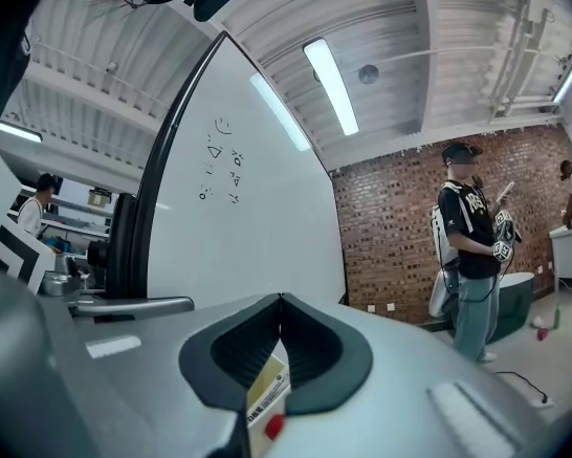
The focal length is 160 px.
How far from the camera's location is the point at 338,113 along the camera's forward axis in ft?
3.96

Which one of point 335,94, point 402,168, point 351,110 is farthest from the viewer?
point 402,168

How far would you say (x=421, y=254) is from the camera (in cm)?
137.3

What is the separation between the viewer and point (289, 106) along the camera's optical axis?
143.7 cm

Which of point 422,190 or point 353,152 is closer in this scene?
point 422,190

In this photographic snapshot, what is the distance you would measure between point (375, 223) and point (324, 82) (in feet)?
4.92

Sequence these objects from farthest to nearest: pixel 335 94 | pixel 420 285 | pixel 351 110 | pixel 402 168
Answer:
pixel 402 168 > pixel 420 285 > pixel 351 110 > pixel 335 94

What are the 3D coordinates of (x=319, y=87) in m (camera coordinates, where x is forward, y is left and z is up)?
(1.212, -0.327, 1.386)

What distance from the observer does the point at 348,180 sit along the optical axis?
1.91 metres

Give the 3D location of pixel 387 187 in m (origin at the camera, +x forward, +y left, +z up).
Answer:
(1.649, -1.196, 0.484)

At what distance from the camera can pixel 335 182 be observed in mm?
1999

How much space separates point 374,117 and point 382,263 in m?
1.75

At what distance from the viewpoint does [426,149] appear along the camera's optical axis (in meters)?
1.41

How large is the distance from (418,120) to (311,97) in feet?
4.86

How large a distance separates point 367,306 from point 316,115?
89.30 inches

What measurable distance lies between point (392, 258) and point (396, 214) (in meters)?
0.49

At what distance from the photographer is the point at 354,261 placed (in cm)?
175.5

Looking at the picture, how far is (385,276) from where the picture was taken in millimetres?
1553

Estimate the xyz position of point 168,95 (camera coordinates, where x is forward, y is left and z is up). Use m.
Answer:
(1.069, 1.201, 1.327)

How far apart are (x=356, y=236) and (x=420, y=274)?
822 mm

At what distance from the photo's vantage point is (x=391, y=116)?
1492 millimetres

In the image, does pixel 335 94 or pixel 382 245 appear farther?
pixel 382 245

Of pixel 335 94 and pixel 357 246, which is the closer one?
pixel 335 94
